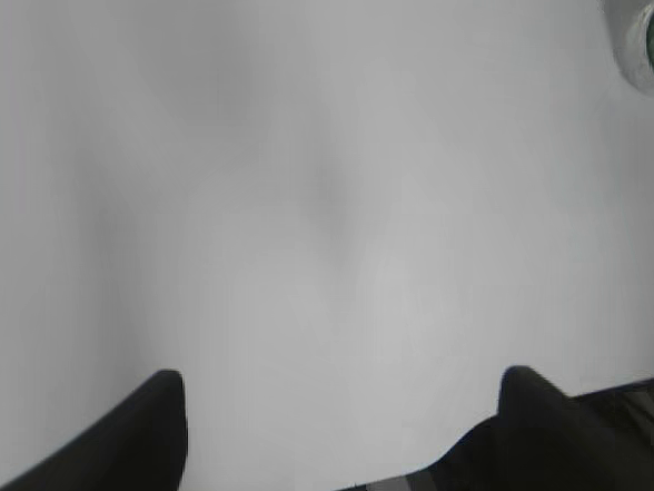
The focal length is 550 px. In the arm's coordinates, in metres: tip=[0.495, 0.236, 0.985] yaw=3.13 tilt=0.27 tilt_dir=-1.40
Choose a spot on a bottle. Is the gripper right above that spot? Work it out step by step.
Bottle: pixel (653, 46)
Spot straight below the gripper: (353, 268)
Offset right in the picture ≈ 0.162 m
Offset up in the picture ≈ 0.128 m
Picture right, in the arm's axes = (cos(yaw), sin(yaw)) = (cos(3.13), sin(3.13)) = (-1.000, 0.012)
Picture up, in the arm's axes = (-sin(yaw), cos(yaw)) = (-0.012, -1.000)
Move = offset right * picture right + offset up * picture up = 0.162 * (-1.000, 0.012) + 0.128 * (-0.012, -1.000) = (-0.164, -0.126) m
Target = tip + move = (0.495, 0.236) + (-0.164, -0.126) = (0.331, 0.110) m
Length of the move = sqrt((-0.164)^2 + (-0.126)^2) = 0.207 m
Lined up (within 0.02 m)? 0.207 >= 0.02, so no
